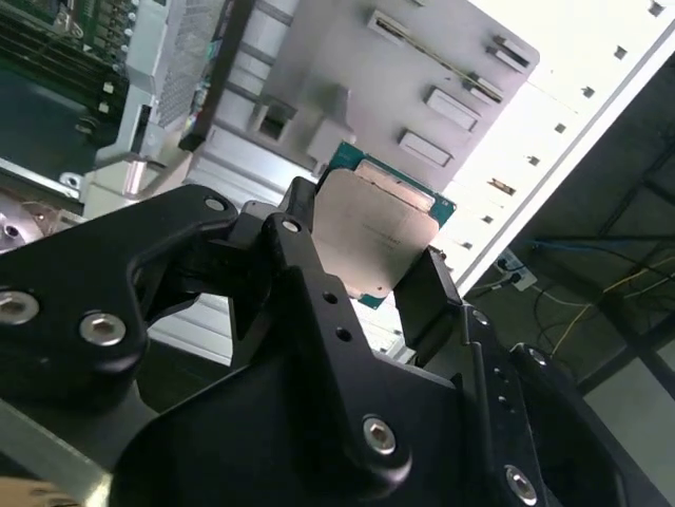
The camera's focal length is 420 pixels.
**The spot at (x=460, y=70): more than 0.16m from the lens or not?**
Yes.

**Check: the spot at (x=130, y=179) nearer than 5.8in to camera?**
No.

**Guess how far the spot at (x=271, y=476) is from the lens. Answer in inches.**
About 2.3in.

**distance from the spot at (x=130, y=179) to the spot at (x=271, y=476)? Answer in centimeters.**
About 28.4cm.

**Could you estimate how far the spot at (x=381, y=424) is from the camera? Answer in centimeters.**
About 6.4cm.

